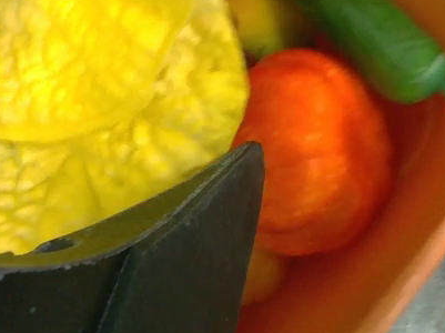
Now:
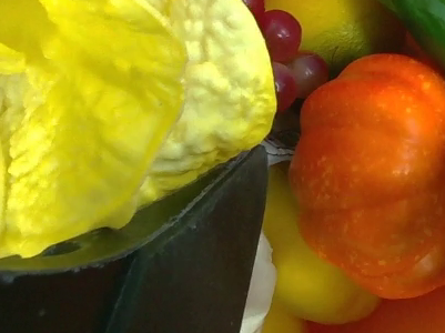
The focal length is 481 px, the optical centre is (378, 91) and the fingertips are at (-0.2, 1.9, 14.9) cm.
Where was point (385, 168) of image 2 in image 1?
[300, 133]
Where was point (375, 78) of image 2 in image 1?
[290, 66]
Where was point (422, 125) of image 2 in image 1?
[328, 102]
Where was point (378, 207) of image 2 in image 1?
[294, 165]
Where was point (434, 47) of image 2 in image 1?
[342, 42]
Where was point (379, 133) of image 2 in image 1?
[293, 107]
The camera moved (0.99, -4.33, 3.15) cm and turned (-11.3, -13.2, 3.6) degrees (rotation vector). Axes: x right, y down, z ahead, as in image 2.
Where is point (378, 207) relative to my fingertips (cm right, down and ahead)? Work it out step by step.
Same point in image 1: (294, 165)
Lens distortion: small
Without the rotation = (294, 165) rotated by (11.3, 13.2, -3.6) degrees = (408, 70)
Parallax in y = 70 - 207 = -137 px
Pixels from centre = 70 - 91 = -21 px
Depth = (focal length * move down - pixels from centre * move ahead) / parallax = (481 * (-4.33) - (-21) * 3.15) / (-137) = (-2082.73 - (-66.15)) / (-137) = -2016.58 / (-137) = 14.7 cm
Right of the camera = (x - centre x) * depth / focal length = (378 - 378) * 14.7 / 481 = 0.0 cm
Down from the camera = (y - centre y) * depth / focal length = (207 - 91) * 14.7 / 481 = 3.5 cm
Offset = (right, down, depth) - fingertips = (0.0, 3.5, 14.7) - (-0.2, 1.9, 14.9) = (0.2, 1.6, -0.2) cm
Is that point where the fingertips would close? yes
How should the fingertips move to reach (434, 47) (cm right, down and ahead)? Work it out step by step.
Same point in image 1: (342, 42)
Lens distortion: small
Without the rotation = (342, 42) rotated by (11.3, 13.2, -3.6) degrees = (448, -59)
Parallax in y = -59 - 47 = -106 px
Pixels from centre = -59 - 91 = -150 px
Depth = (focal length * move down - pixels from centre * move ahead) / parallax = (481 * (-4.33) - (-150) * 3.15) / (-106) = (-2082.73 - (-472.5)) / (-106) = -1610.23 / (-106) = 15.2 cm
Right of the camera = (x - centre x) * depth / focal length = (434 - 378) * 15.2 / 481 = 1.8 cm
Down from the camera = (y - centre y) * depth / focal length = (47 - 91) * 15.2 / 481 = -1.4 cm
Offset = (right, down, depth) - fingertips = (1.8, -1.4, 15.2) - (-0.2, 1.9, 14.9) = (2.0, -3.3, 0.3) cm
Is that point where the fingertips would close? no
